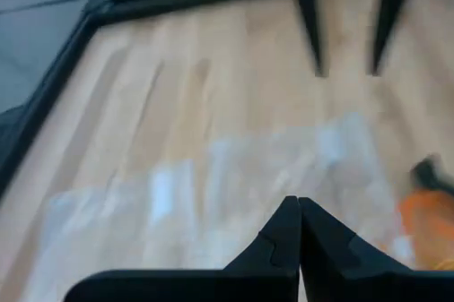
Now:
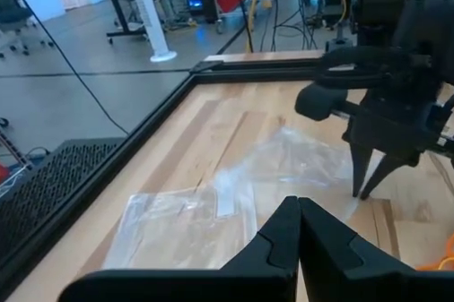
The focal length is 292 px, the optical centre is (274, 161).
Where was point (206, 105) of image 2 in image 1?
[112, 56]
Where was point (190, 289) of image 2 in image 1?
on the gripper
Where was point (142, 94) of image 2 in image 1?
[63, 30]
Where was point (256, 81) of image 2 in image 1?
[169, 10]
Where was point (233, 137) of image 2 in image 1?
[149, 100]
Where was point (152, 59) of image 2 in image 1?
out of view
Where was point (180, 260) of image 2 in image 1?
hidden
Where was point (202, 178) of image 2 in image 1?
[117, 166]
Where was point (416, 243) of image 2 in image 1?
[362, 213]
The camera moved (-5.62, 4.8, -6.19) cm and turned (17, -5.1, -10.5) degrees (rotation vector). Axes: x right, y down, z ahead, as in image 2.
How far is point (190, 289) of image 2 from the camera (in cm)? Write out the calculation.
Same point in image 1: it moves with the camera, so can't triangulate
Depth by eye ≈ 3.5 cm
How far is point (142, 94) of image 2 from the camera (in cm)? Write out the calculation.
Same point in image 1: (63, 30)
Lens distortion: small
With the camera's turn undone = (63, 30) rotated by (-17, 5.1, 10.5) degrees = (133, 100)
Disparity in x = 133 - 142 = -9 px, too small to triangulate
Depth by eye ≈ 245.7 cm
